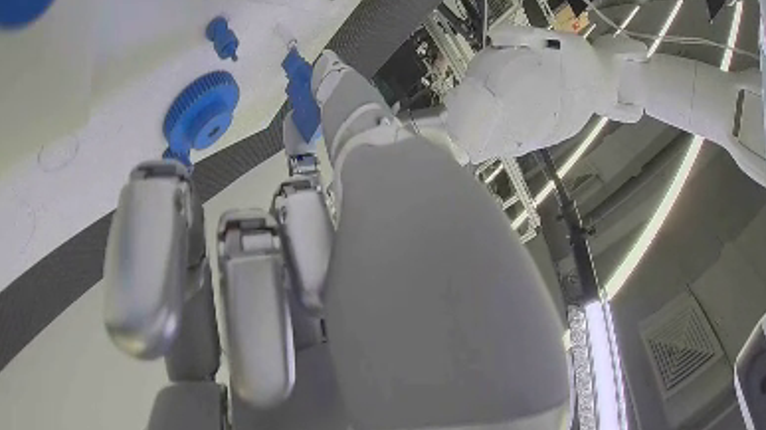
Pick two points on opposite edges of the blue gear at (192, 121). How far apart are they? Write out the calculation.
Actual size ~ 6.1 cm
Opposite edges: (166, 148), (234, 81)
Apparent size = sqrt((234 - 166)**2 + (148 - 81)**2) = 95 px
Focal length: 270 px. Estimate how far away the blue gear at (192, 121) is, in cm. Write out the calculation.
Distance from the camera = focal length * actual size / apparent size = 270 * 6.1 / 95 = 17.3 cm
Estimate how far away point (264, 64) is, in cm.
21.3
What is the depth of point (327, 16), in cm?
23.2
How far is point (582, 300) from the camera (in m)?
0.512
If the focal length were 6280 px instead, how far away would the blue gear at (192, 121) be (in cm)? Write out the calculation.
Distance from the camera = focal length * actual size / apparent size = 6280 * 6.1 / 95 = 403.2 cm
